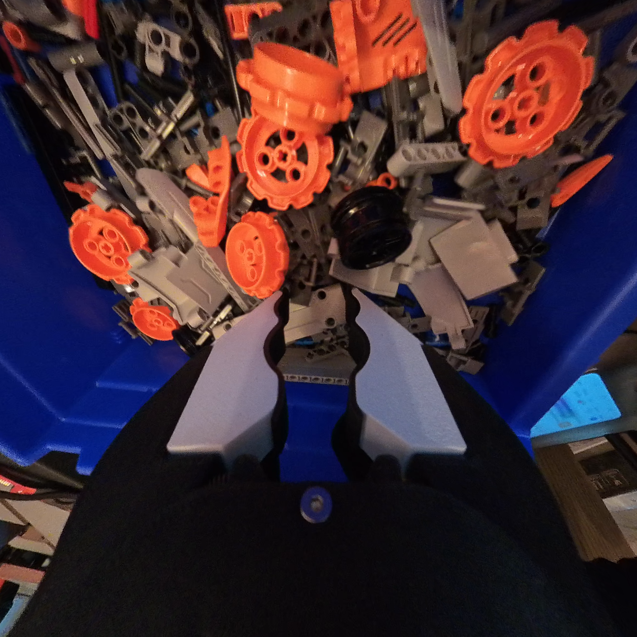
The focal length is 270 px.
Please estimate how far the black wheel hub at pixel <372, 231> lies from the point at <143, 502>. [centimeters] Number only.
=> 10.5
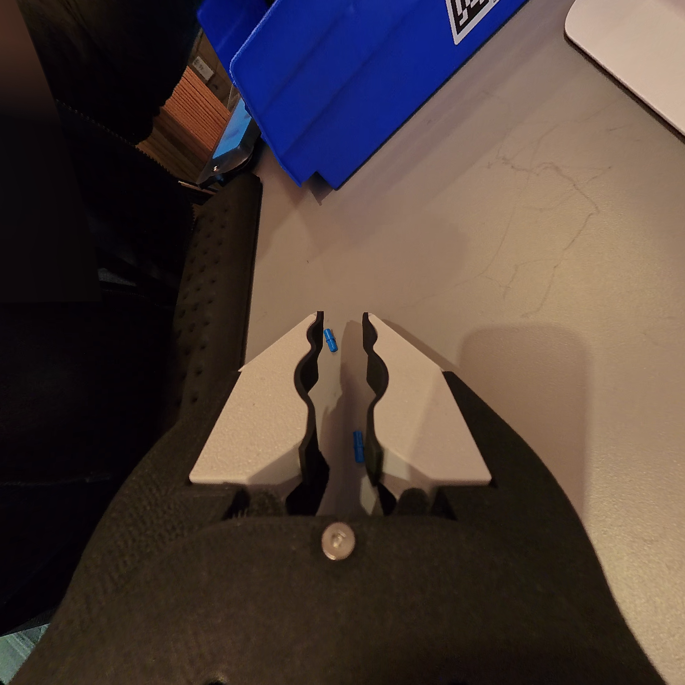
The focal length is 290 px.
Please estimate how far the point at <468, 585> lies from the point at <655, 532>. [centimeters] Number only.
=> 9.6
